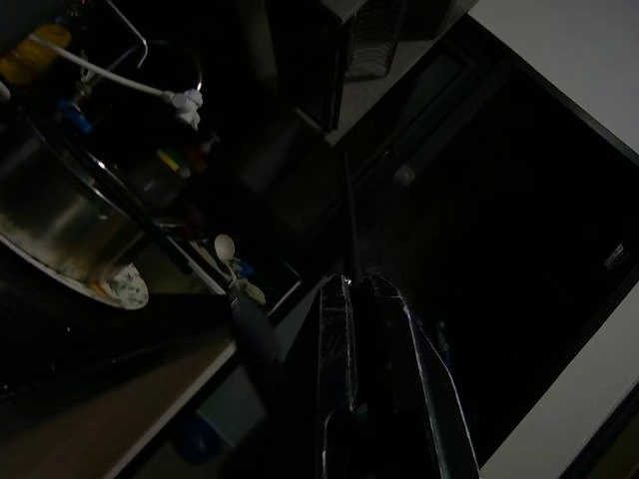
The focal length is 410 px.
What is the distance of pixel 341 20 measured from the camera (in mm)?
792

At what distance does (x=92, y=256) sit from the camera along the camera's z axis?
399mm

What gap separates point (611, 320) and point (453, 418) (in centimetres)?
137.8

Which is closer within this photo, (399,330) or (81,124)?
(399,330)

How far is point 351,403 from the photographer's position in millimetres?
66

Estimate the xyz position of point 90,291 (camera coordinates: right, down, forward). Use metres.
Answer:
(-0.227, 0.054, 0.395)

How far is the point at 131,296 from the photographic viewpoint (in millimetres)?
464

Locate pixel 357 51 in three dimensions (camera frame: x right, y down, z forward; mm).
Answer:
(96, -489, 1065)

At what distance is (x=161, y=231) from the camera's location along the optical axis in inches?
15.59

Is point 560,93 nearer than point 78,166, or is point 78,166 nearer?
point 78,166

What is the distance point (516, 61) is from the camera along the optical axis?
1254 mm

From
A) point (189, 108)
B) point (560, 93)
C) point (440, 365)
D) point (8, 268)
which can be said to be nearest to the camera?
point (440, 365)

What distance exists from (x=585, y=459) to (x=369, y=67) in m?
1.24

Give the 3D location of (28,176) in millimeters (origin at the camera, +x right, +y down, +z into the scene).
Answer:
(-260, -54, 357)

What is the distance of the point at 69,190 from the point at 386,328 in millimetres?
373

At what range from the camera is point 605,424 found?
110.5 cm

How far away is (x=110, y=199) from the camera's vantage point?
373 mm

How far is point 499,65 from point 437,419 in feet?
4.81

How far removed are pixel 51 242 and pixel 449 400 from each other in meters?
0.41

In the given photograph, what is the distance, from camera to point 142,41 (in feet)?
2.18

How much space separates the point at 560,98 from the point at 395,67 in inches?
20.35

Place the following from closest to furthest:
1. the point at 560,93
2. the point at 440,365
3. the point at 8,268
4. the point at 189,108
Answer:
the point at 440,365
the point at 8,268
the point at 189,108
the point at 560,93

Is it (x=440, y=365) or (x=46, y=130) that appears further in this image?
(x=46, y=130)
